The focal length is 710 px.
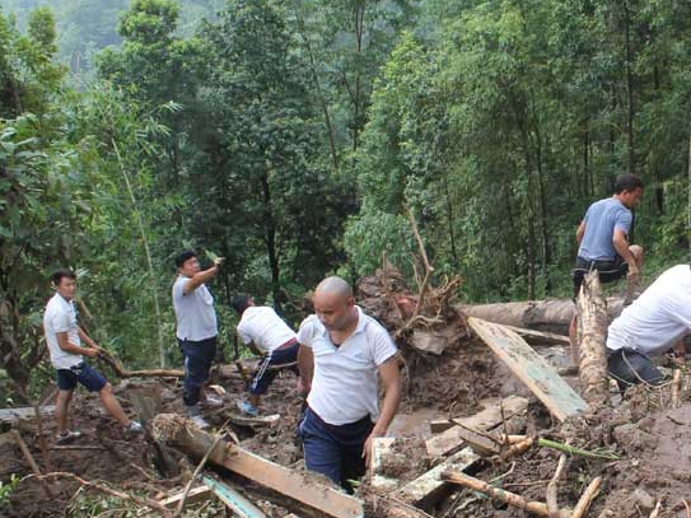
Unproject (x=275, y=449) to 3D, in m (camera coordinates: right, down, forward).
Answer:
(-0.65, 1.78, 6.63)

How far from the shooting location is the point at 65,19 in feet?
137

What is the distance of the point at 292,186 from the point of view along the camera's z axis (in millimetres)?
16759

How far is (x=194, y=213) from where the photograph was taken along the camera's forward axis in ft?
53.4

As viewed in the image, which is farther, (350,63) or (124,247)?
(350,63)

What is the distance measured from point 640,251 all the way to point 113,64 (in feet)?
40.4

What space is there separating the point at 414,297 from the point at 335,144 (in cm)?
1440

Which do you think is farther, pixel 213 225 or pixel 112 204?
pixel 213 225

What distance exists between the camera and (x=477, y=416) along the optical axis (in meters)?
5.29

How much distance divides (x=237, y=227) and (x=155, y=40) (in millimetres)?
4485

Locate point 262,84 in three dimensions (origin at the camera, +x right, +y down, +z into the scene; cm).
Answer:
(-198, -419, 1716)

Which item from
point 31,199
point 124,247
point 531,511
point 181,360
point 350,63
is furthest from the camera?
point 350,63

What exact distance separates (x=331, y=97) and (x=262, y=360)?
48.1 ft

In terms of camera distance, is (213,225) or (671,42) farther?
(213,225)

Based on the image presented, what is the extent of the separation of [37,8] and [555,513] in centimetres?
1193

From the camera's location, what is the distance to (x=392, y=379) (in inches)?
155

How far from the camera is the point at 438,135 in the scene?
13.9 metres

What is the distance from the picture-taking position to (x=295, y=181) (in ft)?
54.8

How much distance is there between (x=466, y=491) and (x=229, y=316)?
12.0m

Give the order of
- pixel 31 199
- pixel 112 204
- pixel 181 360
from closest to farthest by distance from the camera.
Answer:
pixel 31 199, pixel 112 204, pixel 181 360

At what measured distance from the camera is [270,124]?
53.9ft

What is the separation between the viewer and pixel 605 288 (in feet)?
41.0

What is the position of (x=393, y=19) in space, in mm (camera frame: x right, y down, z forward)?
(1401, -6908, 20318)
